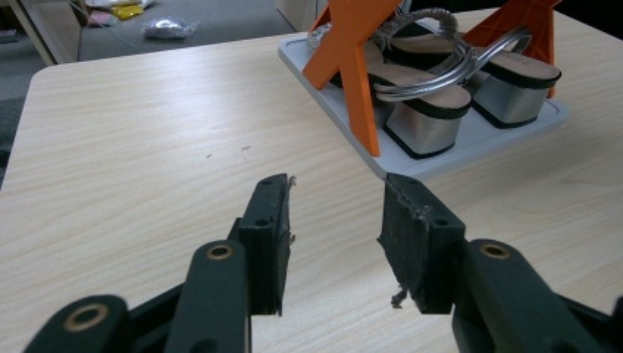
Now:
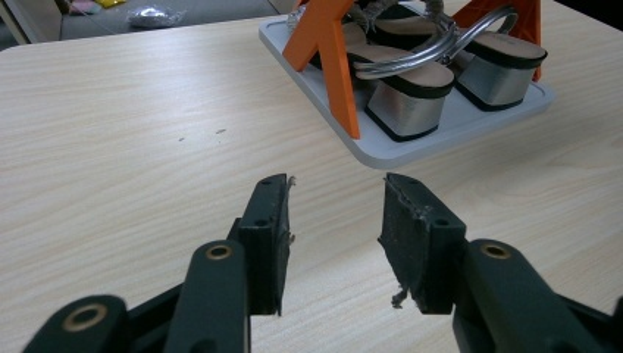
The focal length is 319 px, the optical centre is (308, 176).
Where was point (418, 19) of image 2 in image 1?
[432, 37]
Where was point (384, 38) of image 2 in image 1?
[400, 57]
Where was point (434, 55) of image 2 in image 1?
[453, 80]
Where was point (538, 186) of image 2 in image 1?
[554, 202]
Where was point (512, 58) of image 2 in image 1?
[526, 78]
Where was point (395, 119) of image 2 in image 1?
[414, 138]
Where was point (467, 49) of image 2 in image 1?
[483, 69]
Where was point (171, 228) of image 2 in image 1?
[203, 242]
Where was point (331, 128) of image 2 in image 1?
[351, 145]
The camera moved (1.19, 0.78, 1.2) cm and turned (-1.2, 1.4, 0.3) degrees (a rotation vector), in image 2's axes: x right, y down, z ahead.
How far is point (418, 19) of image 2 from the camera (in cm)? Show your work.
Same point in image 1: (432, 37)
Lens distortion: small
Without the rotation = (432, 37) rotated by (1.2, -1.4, -0.3) degrees = (423, 30)
Disparity in y = 30 - 19 = 11 px
Pixels from centre = 30 - 176 = -146 px
Depth = (focal length * move down - pixels from centre * move ahead) / disparity = (319 * 0.78 - (-146) * 1.2) / 11 = (248.82 - (-175.2)) / 11 = 424.02 / 11 = 38.5 cm
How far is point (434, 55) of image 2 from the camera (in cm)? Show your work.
Same point in image 1: (453, 80)
Lens distortion: small
Without the rotation = (453, 80) rotated by (1.2, -1.4, -0.3) degrees = (444, 73)
Disparity in y = 73 - 55 = 18 px
Pixels from centre = 73 - 176 = -103 px
Depth = (focal length * move down - pixels from centre * move ahead) / disparity = (319 * 0.78 - (-103) * 1.2) / 18 = (248.82 - (-123.6)) / 18 = 372.42 / 18 = 20.7 cm
